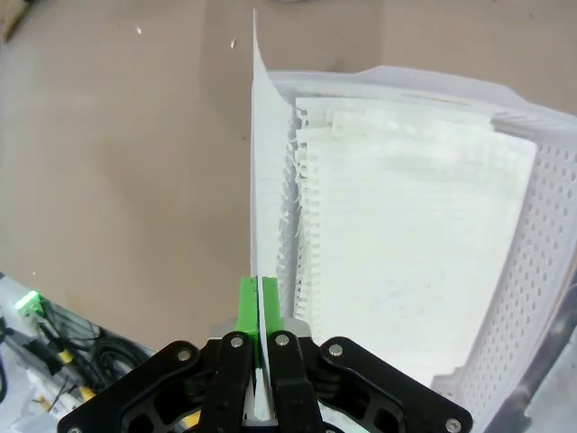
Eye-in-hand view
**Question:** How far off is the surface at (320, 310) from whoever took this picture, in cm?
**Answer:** 29.2 centimetres

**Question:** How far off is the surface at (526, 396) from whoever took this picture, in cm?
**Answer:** 120.8 centimetres

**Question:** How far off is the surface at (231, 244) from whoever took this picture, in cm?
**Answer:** 30.2 centimetres

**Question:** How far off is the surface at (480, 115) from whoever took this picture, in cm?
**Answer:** 19.5 centimetres

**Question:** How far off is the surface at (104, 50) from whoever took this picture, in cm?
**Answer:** 26.8 centimetres

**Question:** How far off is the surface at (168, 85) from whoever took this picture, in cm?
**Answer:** 26.5 centimetres

